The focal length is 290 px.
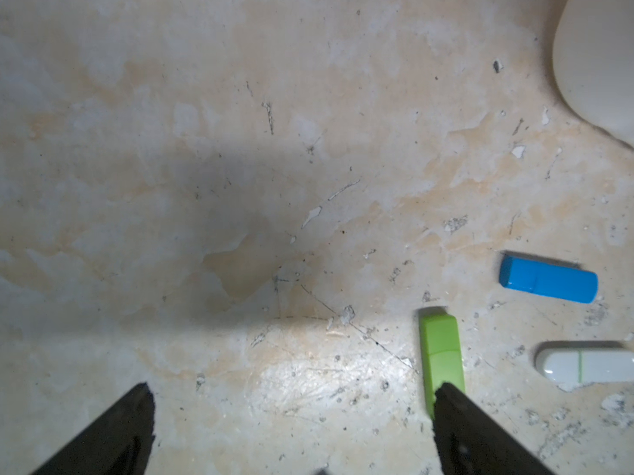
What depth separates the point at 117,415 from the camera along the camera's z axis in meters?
0.07

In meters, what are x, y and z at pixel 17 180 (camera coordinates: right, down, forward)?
(-0.156, -0.028, 0.143)

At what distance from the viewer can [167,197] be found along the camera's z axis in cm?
15.1

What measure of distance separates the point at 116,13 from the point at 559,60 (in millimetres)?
235

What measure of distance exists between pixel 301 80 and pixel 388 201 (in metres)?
0.08

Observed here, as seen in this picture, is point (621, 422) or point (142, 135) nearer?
point (142, 135)

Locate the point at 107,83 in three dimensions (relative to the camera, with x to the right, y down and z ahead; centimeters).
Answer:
(-11.1, -7.6, 14.6)

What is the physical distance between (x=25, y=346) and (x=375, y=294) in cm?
18.8

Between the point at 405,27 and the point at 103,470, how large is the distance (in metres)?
0.21

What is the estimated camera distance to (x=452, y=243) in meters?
0.17

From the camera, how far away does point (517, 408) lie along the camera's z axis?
17.3 centimetres

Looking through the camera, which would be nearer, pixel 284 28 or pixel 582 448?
pixel 284 28

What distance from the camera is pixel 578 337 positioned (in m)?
0.17

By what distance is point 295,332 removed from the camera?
0.16 metres

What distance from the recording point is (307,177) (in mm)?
158

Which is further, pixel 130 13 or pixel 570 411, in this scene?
pixel 570 411

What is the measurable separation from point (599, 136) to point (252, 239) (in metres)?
0.21

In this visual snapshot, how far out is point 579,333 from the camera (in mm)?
175

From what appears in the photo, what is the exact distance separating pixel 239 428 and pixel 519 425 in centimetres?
16.0

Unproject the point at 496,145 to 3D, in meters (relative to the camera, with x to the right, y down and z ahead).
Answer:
(0.101, -0.049, 0.167)

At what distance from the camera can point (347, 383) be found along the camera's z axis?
0.16 metres
